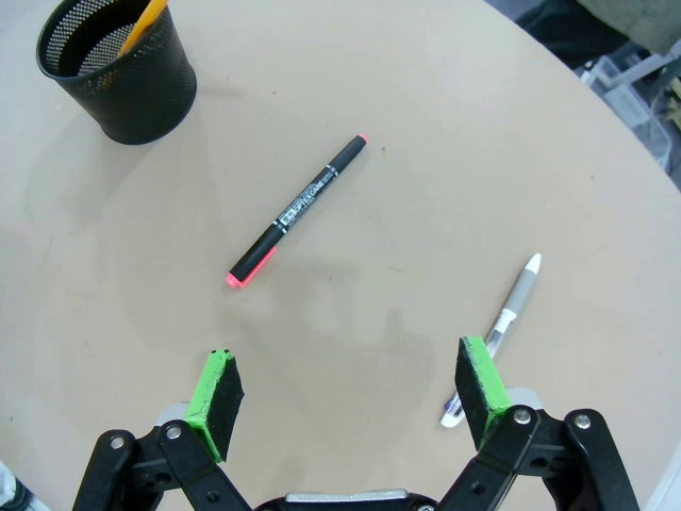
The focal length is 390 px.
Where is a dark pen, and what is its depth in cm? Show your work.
Pixel: (296, 211)
Edge pixels: (230, 286), (362, 137)
Apparent size = √((362 - 230)² + (286 - 137)²) = 199 px
Actual size ≈ 13.0 cm
Distance from the camera = focal length × actual size / apparent size = 390 × 13.0 / 199 = 25.5 cm
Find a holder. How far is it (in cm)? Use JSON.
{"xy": [118, 69], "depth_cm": 15.5}
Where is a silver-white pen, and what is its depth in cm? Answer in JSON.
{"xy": [500, 331], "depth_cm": 25.4}
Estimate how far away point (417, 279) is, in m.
0.257
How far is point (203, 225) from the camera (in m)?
0.241
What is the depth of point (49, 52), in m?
0.154
